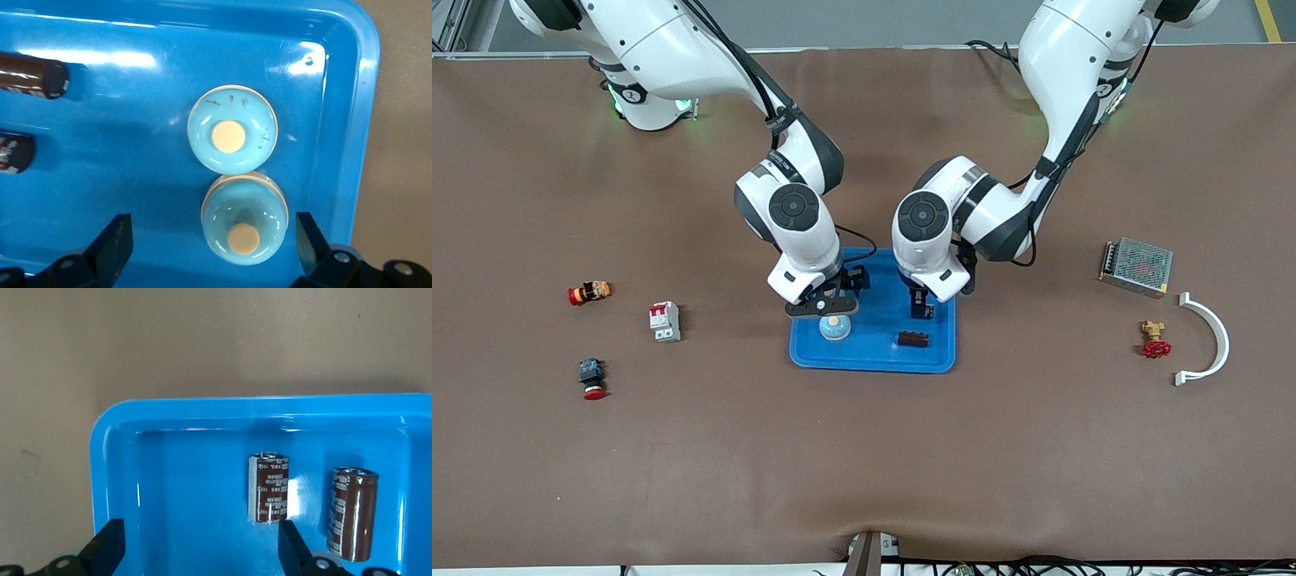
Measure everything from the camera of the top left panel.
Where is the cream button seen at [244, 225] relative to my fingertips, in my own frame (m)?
0.019 metres to the right / 0.011 metres down / 0.011 metres forward

